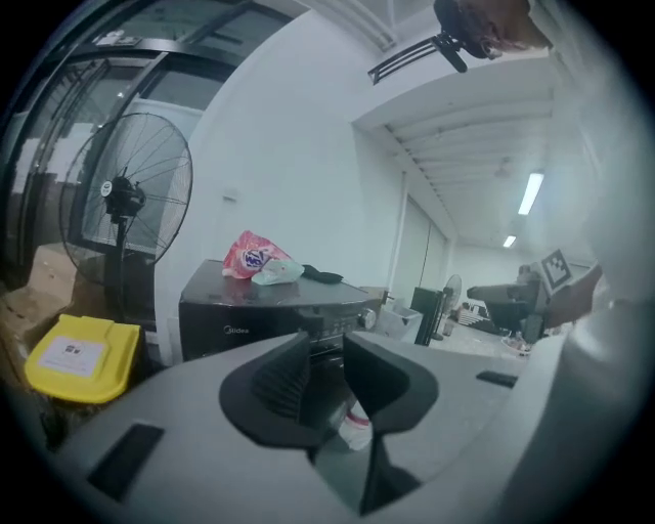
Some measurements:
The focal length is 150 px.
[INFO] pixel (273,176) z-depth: 987 mm
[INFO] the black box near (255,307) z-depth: 274 mm
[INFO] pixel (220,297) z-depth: 263 mm
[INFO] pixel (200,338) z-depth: 220 mm
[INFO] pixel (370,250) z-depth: 1738 mm
